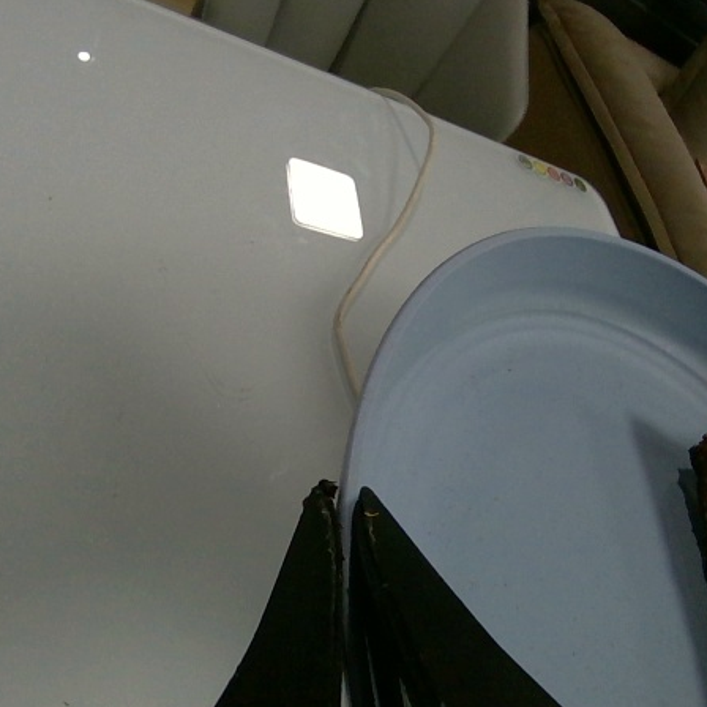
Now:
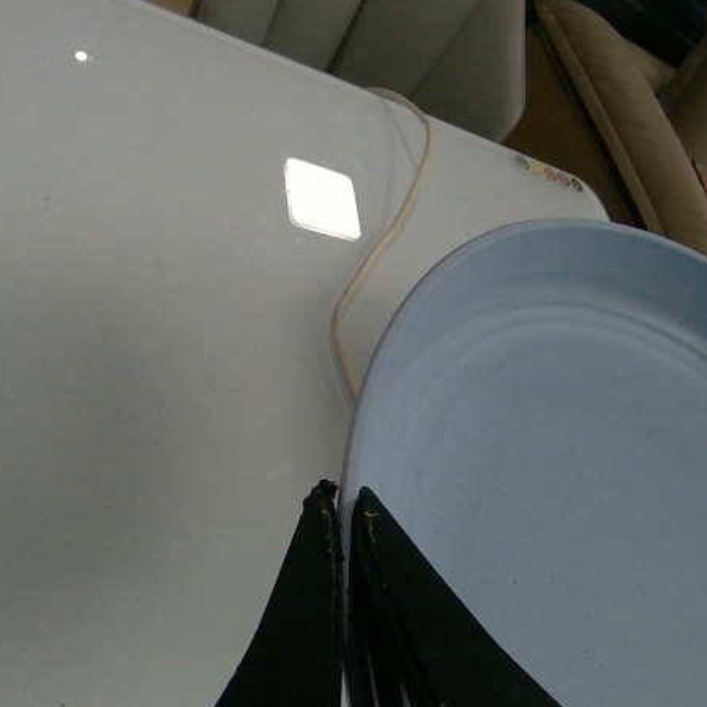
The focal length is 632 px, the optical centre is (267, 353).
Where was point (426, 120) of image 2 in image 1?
[429, 120]
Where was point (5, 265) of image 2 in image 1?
[9, 265]
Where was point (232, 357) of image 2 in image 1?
[235, 357]
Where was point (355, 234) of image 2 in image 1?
[358, 234]
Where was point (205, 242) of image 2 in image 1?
[208, 242]
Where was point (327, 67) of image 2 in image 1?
[330, 66]
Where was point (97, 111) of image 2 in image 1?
[100, 111]
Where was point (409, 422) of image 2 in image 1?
[412, 423]
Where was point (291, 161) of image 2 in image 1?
[293, 161]
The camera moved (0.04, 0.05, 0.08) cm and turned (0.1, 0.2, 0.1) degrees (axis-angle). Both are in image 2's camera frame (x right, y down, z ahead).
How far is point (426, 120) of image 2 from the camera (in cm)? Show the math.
Match in image 1: (429, 120)
Lens distortion: small
Without the rotation = (429, 120) rotated by (-0.1, -0.2, -0.1) degrees = (426, 121)
Shift in y = 121 − 120 = 1 px, too small to triangulate
Depth ≈ 72.3 cm
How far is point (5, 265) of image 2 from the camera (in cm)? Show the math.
Match in image 1: (9, 265)
Lens distortion: small
Without the rotation = (9, 265) rotated by (-0.1, -0.2, -0.1) degrees = (6, 266)
Shift in x = 6 − 5 = 1 px, too small to triangulate
Depth ≈ 39.6 cm
